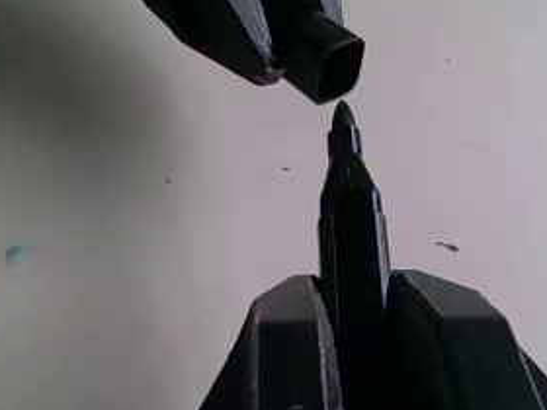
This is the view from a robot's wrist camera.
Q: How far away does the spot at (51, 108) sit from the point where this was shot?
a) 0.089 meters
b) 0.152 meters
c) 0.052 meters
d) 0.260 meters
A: b) 0.152 meters
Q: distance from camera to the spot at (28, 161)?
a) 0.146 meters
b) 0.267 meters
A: a) 0.146 meters
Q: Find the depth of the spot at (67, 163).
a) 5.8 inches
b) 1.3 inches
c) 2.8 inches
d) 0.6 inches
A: a) 5.8 inches
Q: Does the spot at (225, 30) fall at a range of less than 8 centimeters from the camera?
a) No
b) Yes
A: a) No
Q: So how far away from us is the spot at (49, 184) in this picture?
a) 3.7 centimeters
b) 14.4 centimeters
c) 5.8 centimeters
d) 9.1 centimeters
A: b) 14.4 centimeters
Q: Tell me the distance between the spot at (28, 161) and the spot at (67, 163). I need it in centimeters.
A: 0.7 centimeters
